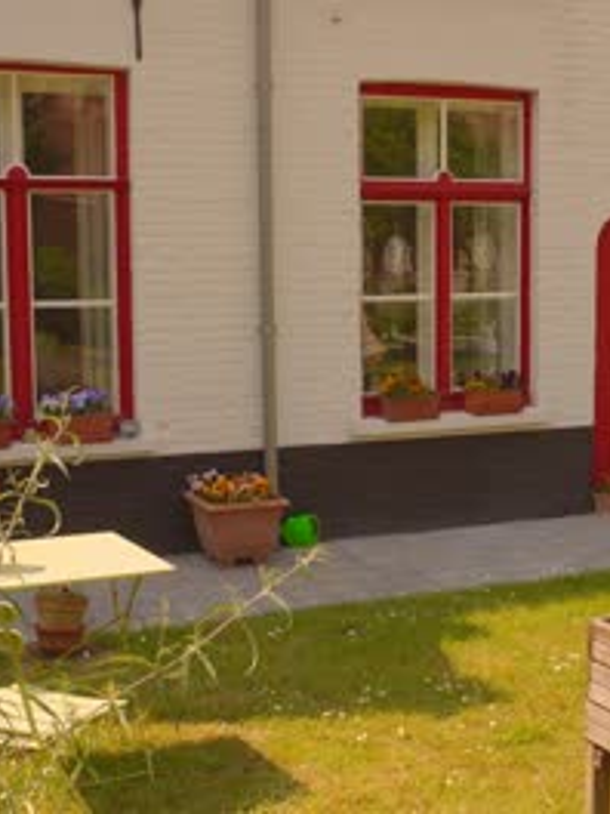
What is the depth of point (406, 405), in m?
8.891
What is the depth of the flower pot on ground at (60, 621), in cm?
593.0
